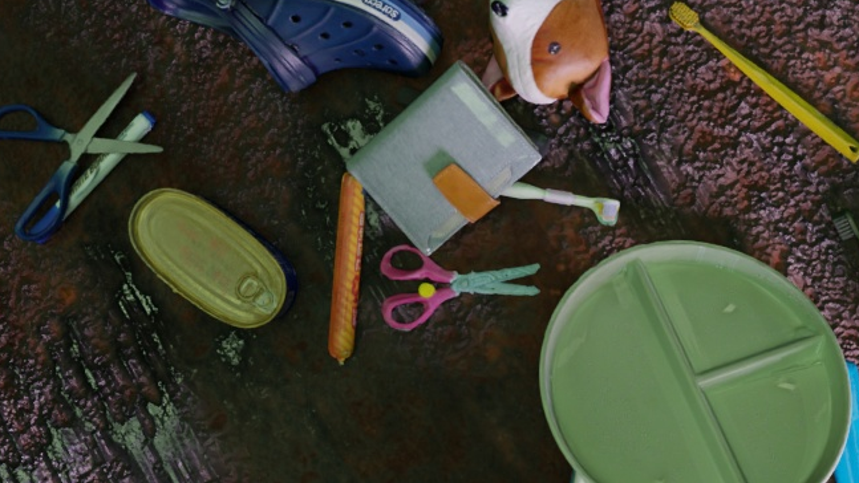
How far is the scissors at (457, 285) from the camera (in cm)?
99.1
